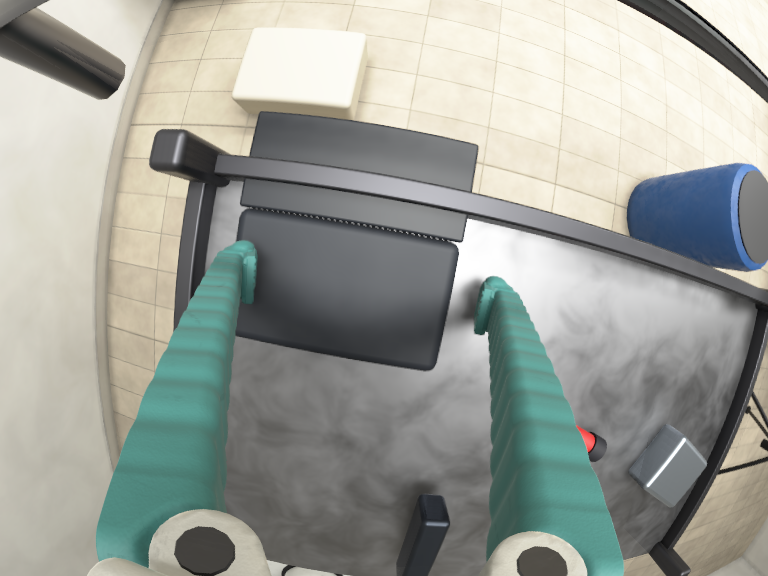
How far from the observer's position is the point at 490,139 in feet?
3.922

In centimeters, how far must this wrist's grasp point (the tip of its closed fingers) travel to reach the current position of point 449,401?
15.3

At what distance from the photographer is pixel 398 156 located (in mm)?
287

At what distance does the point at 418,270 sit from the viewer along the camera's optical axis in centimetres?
29.9

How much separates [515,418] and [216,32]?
66.42 inches

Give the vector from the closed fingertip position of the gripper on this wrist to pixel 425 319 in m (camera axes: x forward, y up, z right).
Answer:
(0.002, -0.031, 0.050)

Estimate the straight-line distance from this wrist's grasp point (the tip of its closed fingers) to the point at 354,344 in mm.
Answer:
54

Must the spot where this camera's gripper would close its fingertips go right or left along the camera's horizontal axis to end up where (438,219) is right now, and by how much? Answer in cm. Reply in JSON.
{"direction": "right", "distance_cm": 6.0}

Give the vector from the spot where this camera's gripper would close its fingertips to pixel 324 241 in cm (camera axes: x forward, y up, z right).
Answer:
(-0.8, 3.6, -3.6)

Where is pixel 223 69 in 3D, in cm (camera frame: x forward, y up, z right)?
(114.1, 87.9, -64.6)

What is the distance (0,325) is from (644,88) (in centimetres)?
271.4

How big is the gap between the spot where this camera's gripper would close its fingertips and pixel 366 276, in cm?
0.7

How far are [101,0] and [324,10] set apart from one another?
0.904 meters

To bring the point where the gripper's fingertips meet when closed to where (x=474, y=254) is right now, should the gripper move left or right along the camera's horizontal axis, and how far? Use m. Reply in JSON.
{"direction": "right", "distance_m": 0.100}

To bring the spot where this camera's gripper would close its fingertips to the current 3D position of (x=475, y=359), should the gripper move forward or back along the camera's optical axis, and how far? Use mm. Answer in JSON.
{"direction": "forward", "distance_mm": 41}

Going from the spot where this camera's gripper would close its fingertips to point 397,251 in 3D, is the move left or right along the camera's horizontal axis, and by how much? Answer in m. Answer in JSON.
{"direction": "right", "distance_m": 0.025}

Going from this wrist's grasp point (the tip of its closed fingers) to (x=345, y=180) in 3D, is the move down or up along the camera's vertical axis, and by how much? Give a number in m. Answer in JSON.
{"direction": "up", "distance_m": 0.085}

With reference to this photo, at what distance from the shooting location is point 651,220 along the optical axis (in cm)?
107.2

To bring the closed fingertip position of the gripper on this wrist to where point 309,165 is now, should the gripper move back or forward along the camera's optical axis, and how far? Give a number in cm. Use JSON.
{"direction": "back", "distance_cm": 2.2}

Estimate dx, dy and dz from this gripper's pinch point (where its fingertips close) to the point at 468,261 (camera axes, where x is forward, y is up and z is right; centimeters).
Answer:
(2.8, 2.2, 9.4)
